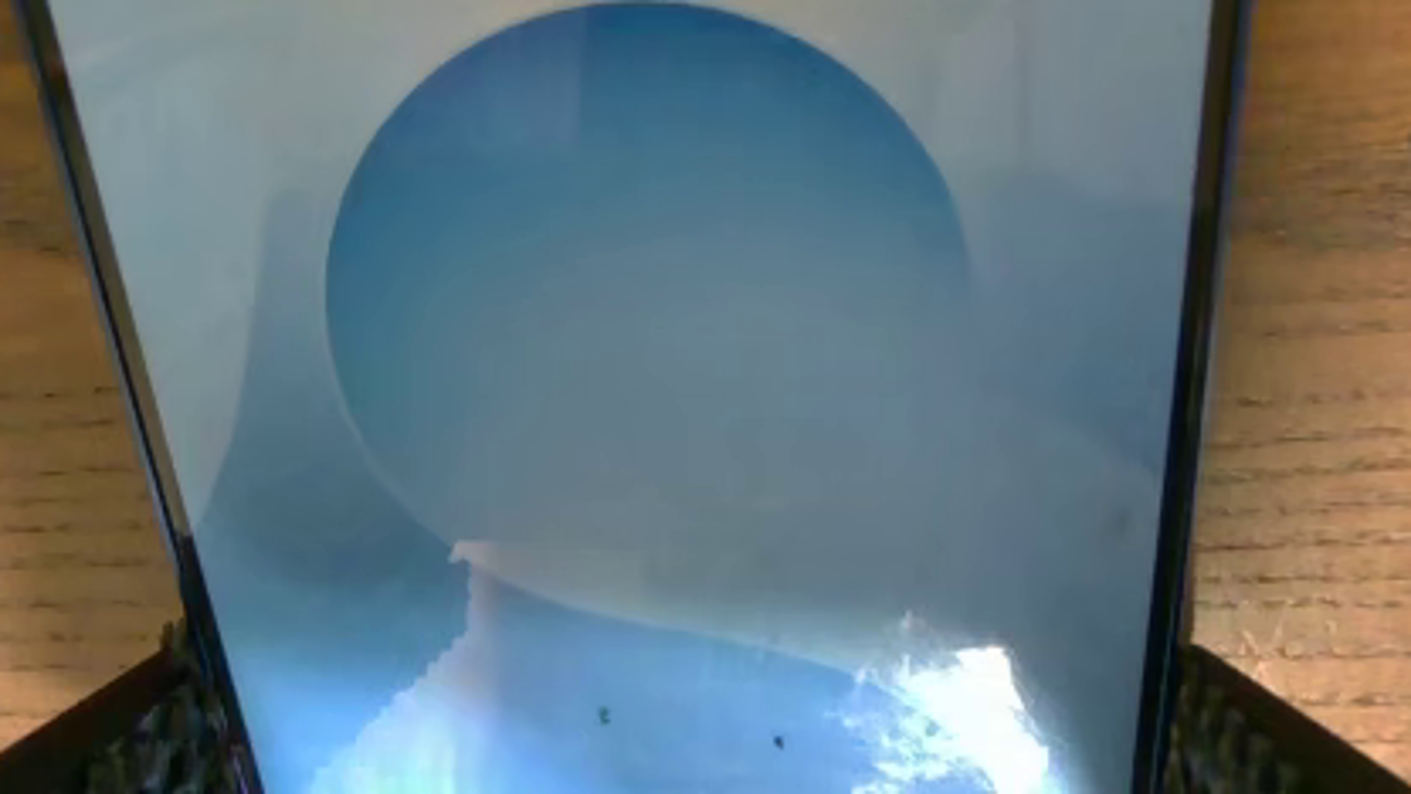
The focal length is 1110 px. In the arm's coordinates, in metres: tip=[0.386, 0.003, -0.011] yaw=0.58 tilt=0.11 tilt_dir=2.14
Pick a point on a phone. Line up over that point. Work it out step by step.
Phone: pixel (639, 49)
Spot straight below the gripper: (686, 709)
Offset right in the image ~ -0.003 m
Offset up in the image ~ 0.056 m
Image right, in the arm's axes = (cos(yaw), sin(yaw)) = (cos(0.58), sin(0.58)) = (0.836, 0.548)
Image up, in the arm's axes = (-sin(yaw), cos(yaw)) = (-0.548, 0.836)
Move = offset right * image right + offset up * image up = -0.003 * (0.836, 0.548) + 0.056 * (-0.548, 0.836) = (-0.033, 0.045) m
Goal = tip + move = (0.386, 0.003) + (-0.033, 0.045) = (0.353, 0.048) m
Distance to move = sqrt((-0.033)**2 + 0.045**2) = 0.056 m
Lined up before the move (within 0.02 m)? 0.056 >= 0.02, so no
